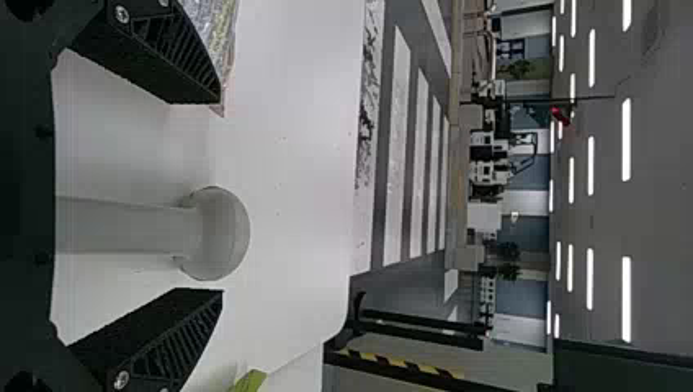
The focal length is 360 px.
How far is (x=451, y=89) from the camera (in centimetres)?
637.5

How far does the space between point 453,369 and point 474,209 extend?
21.828ft

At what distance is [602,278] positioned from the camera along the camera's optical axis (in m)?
6.456

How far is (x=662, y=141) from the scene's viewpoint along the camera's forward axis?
13.764 feet

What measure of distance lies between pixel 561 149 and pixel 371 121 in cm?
1071.7

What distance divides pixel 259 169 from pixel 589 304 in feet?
28.693

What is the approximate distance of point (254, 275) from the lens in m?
0.374

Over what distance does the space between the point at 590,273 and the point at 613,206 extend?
1.885 metres

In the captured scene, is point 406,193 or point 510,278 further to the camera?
point 510,278

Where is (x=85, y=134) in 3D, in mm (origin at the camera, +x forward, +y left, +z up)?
(222, 168, 38)

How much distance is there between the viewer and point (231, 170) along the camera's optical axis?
0.339 m

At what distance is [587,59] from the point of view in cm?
795.8

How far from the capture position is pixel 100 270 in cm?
23.5

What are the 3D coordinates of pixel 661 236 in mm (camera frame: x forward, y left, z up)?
(4163, -3655, -492)

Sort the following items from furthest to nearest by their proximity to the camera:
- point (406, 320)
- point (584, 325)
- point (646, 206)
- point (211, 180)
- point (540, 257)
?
point (540, 257)
point (584, 325)
point (646, 206)
point (406, 320)
point (211, 180)

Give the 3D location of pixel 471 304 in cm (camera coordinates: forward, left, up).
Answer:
(1143.2, -385.5, -356.4)

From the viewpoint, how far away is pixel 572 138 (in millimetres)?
9376

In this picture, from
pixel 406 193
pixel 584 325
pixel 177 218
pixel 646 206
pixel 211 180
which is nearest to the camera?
pixel 177 218

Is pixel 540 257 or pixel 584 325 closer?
pixel 584 325

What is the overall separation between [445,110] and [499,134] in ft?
14.213

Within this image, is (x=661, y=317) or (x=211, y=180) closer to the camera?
(x=211, y=180)

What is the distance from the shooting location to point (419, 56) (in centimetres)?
419.6

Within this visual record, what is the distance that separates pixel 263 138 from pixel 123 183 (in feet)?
0.530
